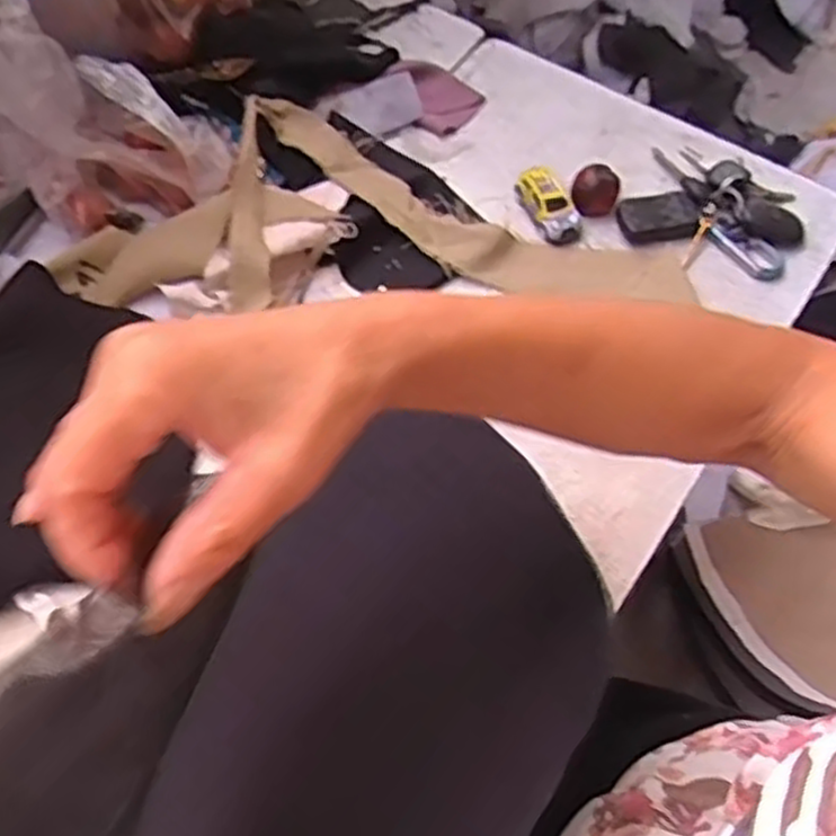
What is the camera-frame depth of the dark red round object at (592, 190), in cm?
62.2
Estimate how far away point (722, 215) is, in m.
0.61
